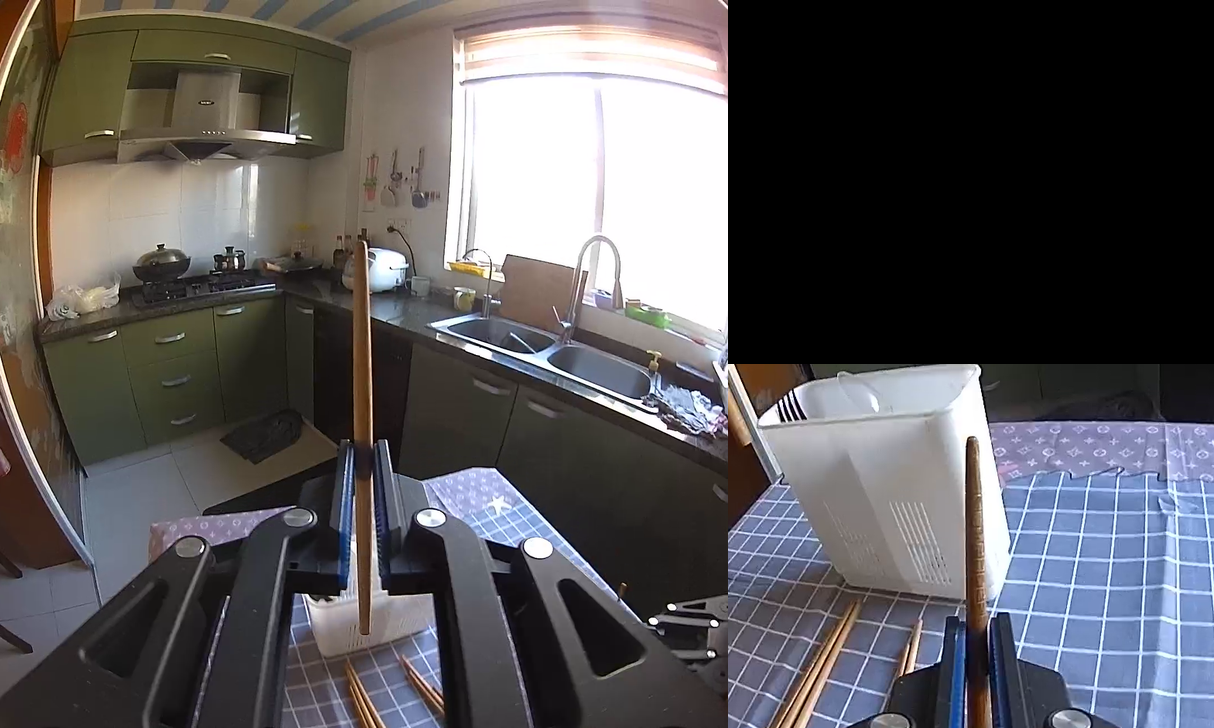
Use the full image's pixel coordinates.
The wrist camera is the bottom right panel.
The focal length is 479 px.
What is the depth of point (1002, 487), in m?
0.446
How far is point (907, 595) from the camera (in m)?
0.364
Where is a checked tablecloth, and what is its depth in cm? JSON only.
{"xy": [1167, 627], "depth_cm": 28.9}
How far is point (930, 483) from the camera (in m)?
0.274
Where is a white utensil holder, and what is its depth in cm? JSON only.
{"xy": [889, 488], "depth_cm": 28.7}
